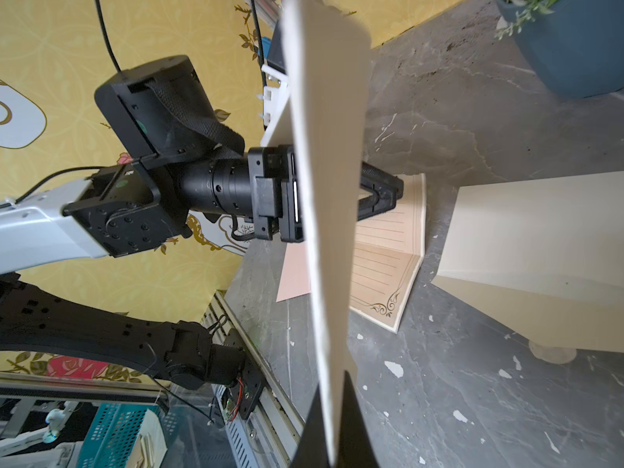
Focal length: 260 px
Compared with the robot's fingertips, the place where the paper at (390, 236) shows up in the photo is higher.
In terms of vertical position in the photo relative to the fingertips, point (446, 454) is further down.
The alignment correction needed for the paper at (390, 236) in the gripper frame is 82mm to the right and 78mm down.
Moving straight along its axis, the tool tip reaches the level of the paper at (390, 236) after 267mm.
